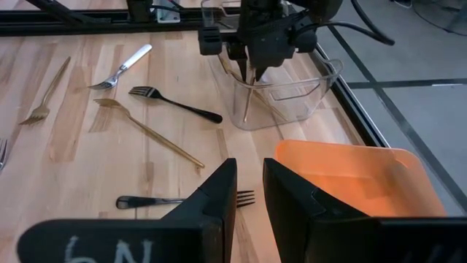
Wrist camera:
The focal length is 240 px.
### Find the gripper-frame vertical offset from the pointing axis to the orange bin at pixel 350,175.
13.0 centimeters down.

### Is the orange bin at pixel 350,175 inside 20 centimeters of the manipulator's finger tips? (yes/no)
No.

